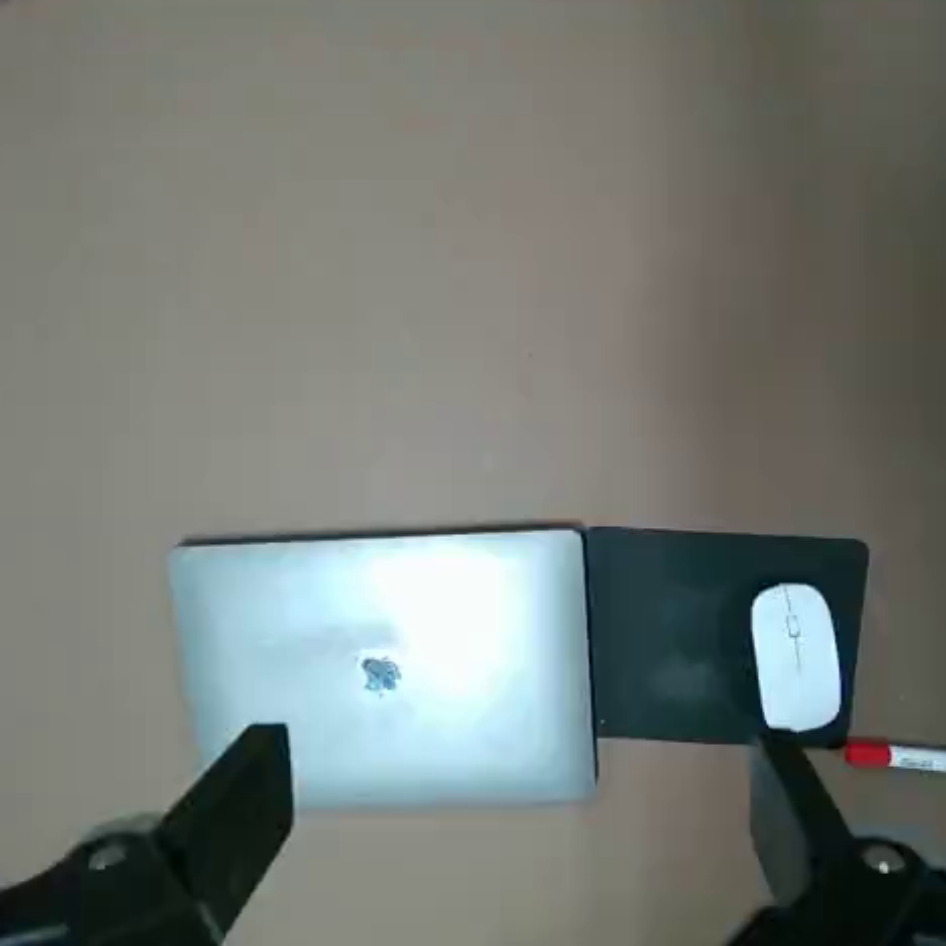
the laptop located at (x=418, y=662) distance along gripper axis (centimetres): 41
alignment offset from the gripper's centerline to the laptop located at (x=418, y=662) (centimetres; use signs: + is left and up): (11, -14)
